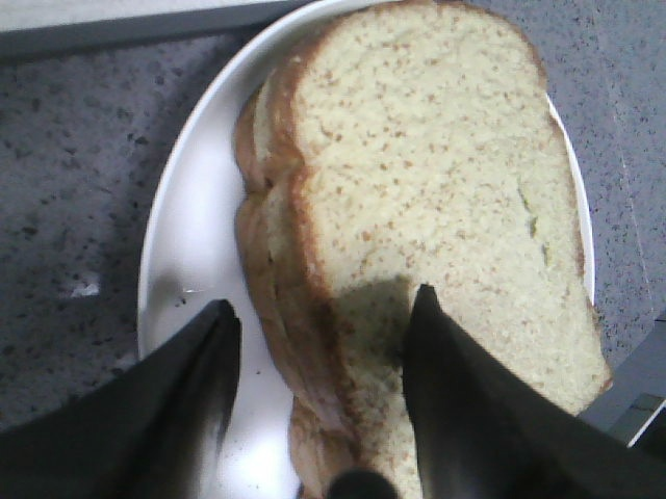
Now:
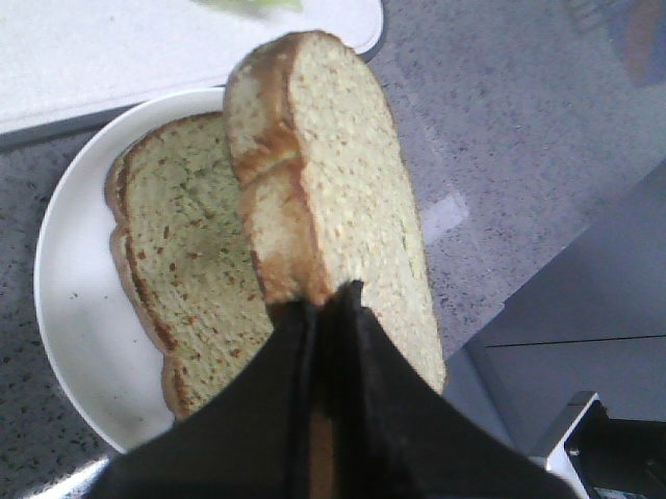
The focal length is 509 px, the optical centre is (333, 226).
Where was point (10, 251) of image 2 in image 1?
[89, 223]
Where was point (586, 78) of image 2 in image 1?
out of view
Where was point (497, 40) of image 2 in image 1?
out of view
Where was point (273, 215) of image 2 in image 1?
moved
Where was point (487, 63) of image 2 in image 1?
out of view
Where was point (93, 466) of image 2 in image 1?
out of view
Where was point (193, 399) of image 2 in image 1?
hidden
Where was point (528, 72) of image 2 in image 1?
out of view
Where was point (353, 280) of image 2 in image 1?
moved
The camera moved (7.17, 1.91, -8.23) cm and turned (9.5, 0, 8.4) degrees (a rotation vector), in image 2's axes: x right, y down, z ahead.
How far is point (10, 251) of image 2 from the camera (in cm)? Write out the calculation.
In image 1: (89, 223)
Lens distortion: small
With the camera's turn undone = (89, 223) rotated by (-9.5, 0, -8.4) degrees = (93, 344)
Shift in y = 344 − 251 = 93 px
Pixels from centre = 344 − 226 = 118 px
Depth = (focal length × move down − pixels from centre × move ahead) / shift = (509 × 1.91 − 118 × (-8.23)) / 93 = (972.19 − (-971.14)) / 93 = 1943.33 / 93 = 20.9 cm
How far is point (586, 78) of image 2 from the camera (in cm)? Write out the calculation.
In image 1: out of view, so can't triangulate
Estimated depth ≈ 50.5 cm
